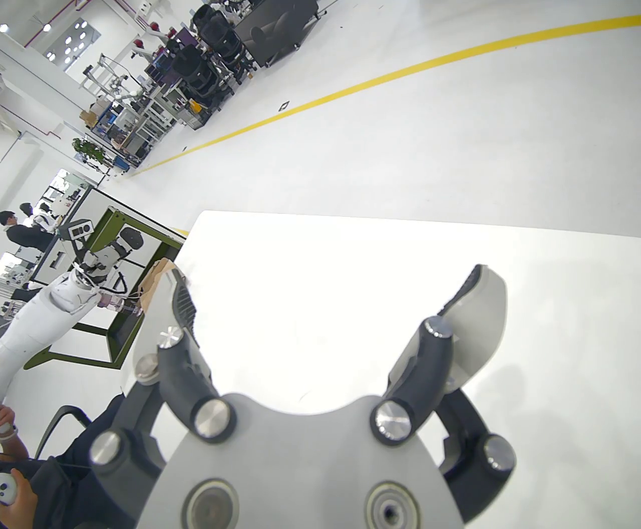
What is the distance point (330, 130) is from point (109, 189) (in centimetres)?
571.5

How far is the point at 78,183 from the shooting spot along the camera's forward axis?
4611 millimetres

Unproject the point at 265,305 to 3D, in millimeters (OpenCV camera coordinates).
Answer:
(-93, 104, 470)

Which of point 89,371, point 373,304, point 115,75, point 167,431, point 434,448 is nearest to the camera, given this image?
point 434,448

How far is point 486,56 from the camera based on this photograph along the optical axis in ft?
4.08

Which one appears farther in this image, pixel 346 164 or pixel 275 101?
pixel 275 101

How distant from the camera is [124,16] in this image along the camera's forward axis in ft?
15.29

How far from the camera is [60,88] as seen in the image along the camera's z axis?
14.333 feet

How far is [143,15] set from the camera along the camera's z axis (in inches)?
182.88

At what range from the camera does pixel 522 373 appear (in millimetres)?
216

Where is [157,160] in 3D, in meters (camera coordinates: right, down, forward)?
(-2.964, -1.774, 4.500)

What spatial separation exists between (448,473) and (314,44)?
12.980 ft

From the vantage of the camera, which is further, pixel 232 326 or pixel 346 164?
pixel 346 164

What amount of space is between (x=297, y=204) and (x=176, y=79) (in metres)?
3.53

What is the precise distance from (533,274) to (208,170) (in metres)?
3.14

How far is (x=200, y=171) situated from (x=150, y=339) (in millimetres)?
3359

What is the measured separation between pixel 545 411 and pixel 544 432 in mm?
18

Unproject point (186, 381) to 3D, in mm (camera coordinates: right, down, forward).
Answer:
(-37, 38, 67)

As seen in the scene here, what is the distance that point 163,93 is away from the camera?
12.033 ft

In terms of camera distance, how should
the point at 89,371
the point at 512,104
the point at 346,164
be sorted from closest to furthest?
the point at 512,104
the point at 346,164
the point at 89,371

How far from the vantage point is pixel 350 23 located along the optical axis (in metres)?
2.63

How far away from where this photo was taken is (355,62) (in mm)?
2086

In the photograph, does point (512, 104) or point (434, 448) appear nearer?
point (434, 448)
